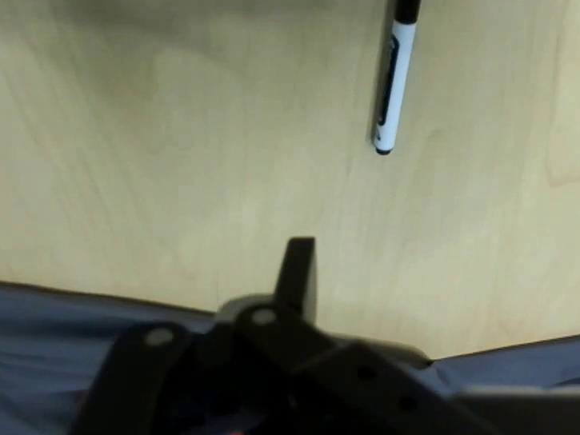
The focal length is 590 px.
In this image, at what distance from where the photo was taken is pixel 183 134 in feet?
0.979

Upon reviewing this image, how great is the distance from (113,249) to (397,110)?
189 mm

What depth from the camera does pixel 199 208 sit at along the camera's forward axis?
338 mm

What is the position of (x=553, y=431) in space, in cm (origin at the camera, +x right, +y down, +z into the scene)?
(3.9, 3.2, 8.5)

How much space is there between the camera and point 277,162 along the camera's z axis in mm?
313

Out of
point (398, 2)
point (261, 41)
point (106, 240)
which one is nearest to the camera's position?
point (398, 2)

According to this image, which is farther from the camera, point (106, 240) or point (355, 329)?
point (355, 329)

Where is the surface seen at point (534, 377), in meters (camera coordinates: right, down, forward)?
(0.201, 0.132, 0.470)

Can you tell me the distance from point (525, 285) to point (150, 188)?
0.259m

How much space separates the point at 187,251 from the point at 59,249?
7.2cm

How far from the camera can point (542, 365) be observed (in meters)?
0.464

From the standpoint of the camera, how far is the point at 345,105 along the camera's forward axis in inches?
11.21

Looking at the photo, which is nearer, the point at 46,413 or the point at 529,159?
the point at 529,159

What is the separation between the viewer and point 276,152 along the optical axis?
0.308m

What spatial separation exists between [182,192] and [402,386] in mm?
254

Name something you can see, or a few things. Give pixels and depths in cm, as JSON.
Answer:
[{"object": "black marker", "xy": [403, 32], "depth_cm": 24.4}]

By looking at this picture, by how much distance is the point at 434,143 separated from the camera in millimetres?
303

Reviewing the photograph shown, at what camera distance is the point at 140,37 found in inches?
10.20
